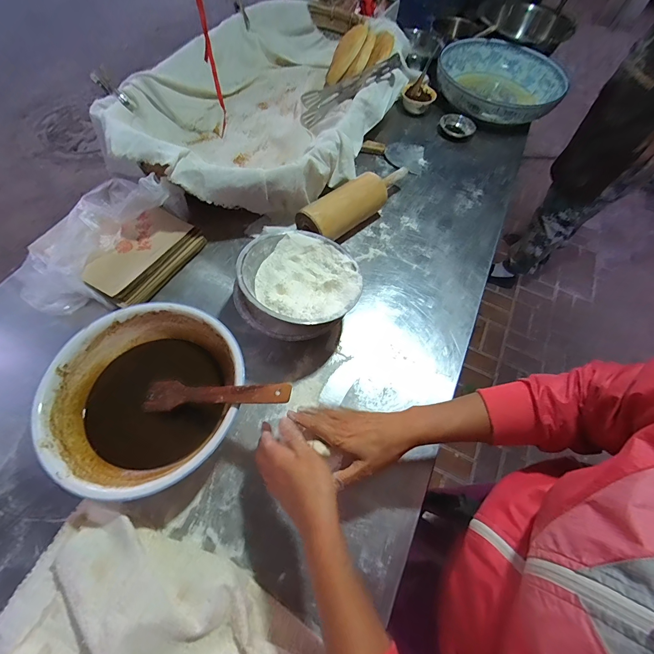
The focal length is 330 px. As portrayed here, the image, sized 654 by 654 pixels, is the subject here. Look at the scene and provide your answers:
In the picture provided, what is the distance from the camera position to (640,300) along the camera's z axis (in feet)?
5.843

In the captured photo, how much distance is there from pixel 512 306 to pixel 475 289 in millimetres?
1159

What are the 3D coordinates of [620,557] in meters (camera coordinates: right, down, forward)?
(0.170, 0.134, 0.191)

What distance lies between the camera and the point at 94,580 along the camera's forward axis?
0.356 metres

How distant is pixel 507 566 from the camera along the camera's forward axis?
297 millimetres

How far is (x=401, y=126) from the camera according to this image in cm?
86.8

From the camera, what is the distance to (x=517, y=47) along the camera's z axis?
0.964 meters

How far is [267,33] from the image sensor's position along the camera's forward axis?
35.12 inches

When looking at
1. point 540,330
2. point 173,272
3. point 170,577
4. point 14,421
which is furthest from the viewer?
point 540,330

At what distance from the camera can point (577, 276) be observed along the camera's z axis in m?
1.779

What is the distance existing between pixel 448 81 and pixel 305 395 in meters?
0.908

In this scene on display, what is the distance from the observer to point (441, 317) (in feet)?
1.993

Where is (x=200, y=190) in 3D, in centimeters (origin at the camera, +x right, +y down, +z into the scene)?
(-21.6, -23.2, 55.9)

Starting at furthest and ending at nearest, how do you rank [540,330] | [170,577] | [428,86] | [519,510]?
[540,330] > [428,86] > [170,577] > [519,510]

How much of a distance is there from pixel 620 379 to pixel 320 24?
42.80 inches

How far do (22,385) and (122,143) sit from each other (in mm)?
407

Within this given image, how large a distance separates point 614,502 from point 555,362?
5.405 feet

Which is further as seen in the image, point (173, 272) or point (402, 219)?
point (402, 219)

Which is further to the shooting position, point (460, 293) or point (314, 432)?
point (460, 293)

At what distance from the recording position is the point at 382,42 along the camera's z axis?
81.4cm

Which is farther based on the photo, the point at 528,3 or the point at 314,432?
the point at 528,3

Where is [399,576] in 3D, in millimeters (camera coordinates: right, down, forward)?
(92, 319, 420)

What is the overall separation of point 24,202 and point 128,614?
2.401 meters
